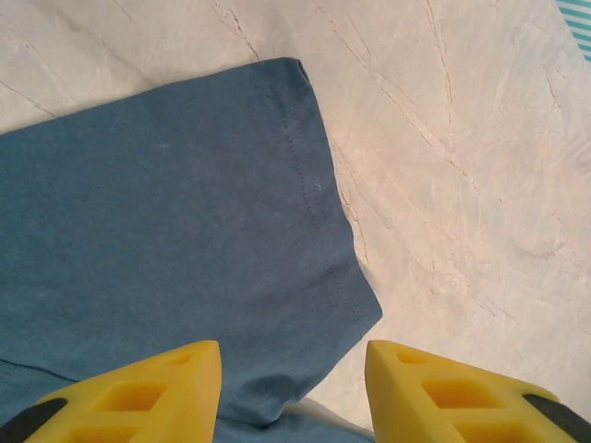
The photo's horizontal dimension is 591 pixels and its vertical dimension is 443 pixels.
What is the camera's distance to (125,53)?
14.9cm

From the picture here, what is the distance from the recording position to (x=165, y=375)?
0.07 metres

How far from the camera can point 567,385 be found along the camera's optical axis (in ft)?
1.15

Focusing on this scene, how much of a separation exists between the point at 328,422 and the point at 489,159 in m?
0.21

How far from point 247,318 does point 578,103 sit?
30.3 cm

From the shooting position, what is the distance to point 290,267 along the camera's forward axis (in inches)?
7.82

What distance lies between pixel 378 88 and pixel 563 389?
0.35 meters

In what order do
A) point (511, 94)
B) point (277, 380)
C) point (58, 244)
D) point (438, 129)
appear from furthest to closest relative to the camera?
1. point (511, 94)
2. point (438, 129)
3. point (277, 380)
4. point (58, 244)

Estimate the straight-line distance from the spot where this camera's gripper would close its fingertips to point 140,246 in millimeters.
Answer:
102

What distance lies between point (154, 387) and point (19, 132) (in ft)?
0.41

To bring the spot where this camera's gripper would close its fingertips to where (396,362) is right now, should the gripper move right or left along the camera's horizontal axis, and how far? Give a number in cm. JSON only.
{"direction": "right", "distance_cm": 2.2}

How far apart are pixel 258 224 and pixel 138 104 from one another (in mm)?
78

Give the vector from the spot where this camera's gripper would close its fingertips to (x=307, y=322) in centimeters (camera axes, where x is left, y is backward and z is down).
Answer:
(-0.9, -11.7, 2.3)

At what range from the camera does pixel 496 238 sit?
26.8cm

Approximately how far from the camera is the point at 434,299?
0.823 ft

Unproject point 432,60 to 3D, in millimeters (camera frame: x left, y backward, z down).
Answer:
(-86, -216, -98)

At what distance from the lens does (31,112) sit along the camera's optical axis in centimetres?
13.9

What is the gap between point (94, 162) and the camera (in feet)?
0.49

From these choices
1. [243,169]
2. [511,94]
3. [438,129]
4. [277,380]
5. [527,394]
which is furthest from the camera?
[511,94]

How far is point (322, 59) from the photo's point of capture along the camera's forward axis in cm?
18.6

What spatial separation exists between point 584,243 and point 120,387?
387 mm

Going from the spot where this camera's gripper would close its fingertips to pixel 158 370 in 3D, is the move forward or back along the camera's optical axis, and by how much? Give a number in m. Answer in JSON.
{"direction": "back", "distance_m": 0.020}

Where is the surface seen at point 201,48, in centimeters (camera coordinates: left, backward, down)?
(4.0, -16.1, -7.8)

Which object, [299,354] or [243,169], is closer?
[243,169]

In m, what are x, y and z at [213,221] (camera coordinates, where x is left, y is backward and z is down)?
(0.037, -0.177, 0.000)

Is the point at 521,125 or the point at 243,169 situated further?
the point at 521,125

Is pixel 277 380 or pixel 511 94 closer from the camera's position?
pixel 277 380
